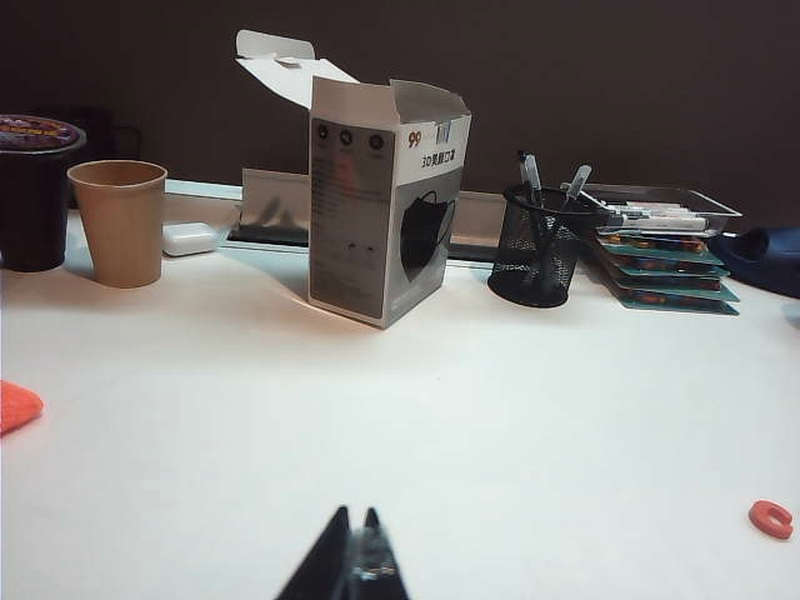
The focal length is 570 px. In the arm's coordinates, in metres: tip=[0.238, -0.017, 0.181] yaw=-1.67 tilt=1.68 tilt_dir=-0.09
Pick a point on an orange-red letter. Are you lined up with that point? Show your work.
Orange-red letter: pixel (773, 518)
Spot straight below the gripper: below the image
Offset right in the image ≈ 0.237 m
Offset up in the image ≈ 0.192 m
Image right, in the arm's axes = (cos(yaw), sin(yaw)) = (cos(-1.67), sin(-1.67)) = (-0.099, -0.995)
Image up, in the arm's axes = (-sin(yaw), cos(yaw)) = (0.995, -0.099)
Move = offset right · image right + offset up · image up = 0.237 · (-0.099, -0.995) + 0.192 · (0.995, -0.099) = (0.168, -0.255) m
Goal = tip + move = (0.238, -0.017) + (0.168, -0.255) = (0.406, -0.272) m
Length of the move = √(0.168² + (-0.255)²) = 0.305 m
Lined up (within 0.02 m)? 0.305 ≥ 0.02, so no
